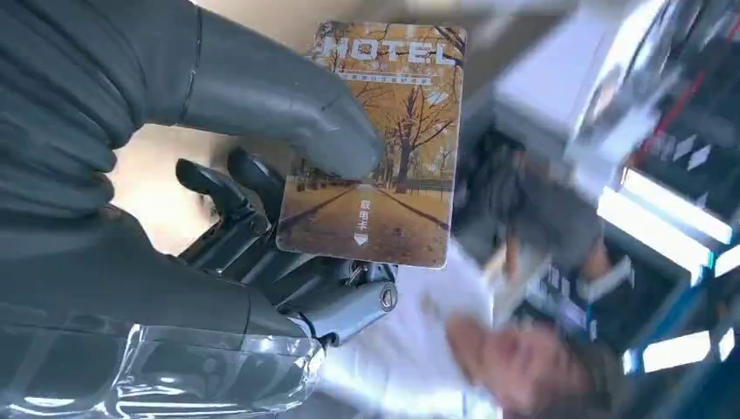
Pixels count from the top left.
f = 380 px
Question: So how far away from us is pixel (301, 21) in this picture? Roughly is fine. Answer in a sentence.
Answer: From where the picture was taken, pixel (301, 21) is about 0.43 m away.

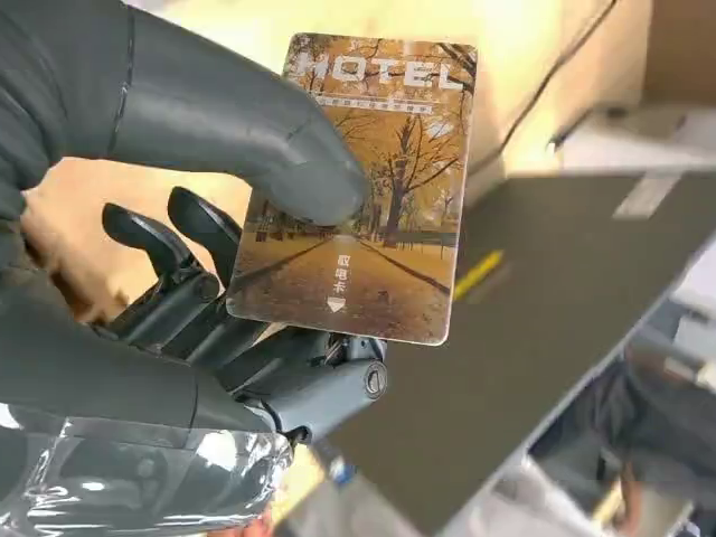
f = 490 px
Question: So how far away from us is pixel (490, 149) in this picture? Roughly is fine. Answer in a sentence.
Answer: From where the picture was taken, pixel (490, 149) is about 0.53 m away.

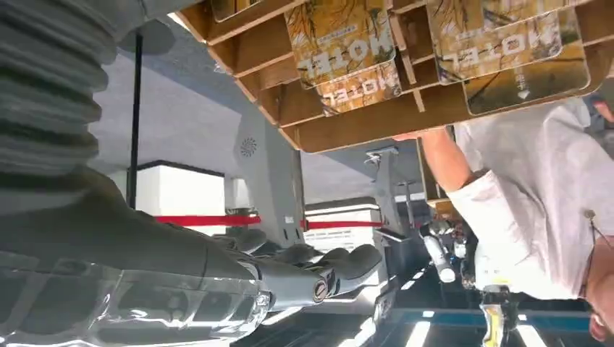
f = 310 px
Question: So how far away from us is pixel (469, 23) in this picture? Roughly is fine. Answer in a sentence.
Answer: From where the picture was taken, pixel (469, 23) is about 0.16 m away.

